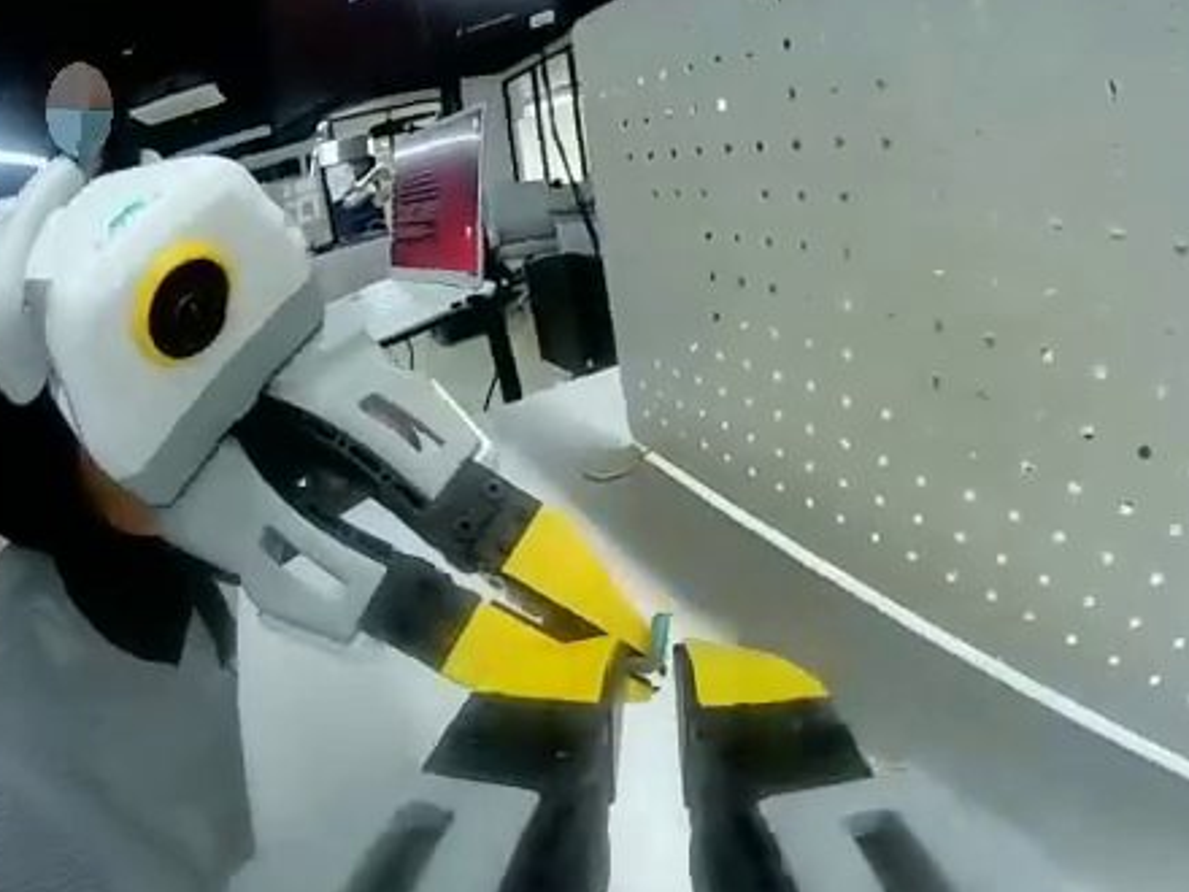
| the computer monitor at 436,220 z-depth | 78.4 cm |
